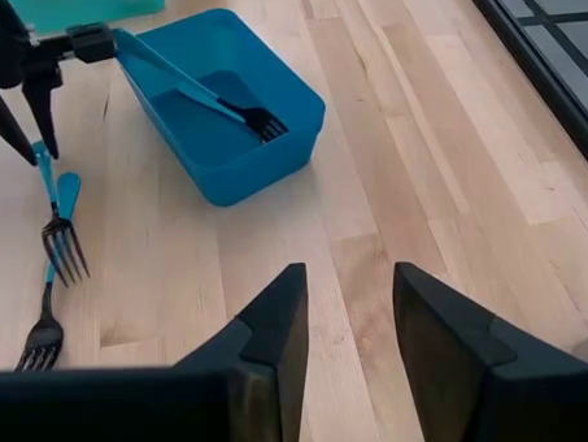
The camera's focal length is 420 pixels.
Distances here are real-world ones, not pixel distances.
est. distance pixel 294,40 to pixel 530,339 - 20 inches
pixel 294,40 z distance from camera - 20 inches
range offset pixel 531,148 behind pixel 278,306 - 14 inches
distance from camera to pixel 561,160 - 17 inches
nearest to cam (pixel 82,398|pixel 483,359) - pixel 82,398
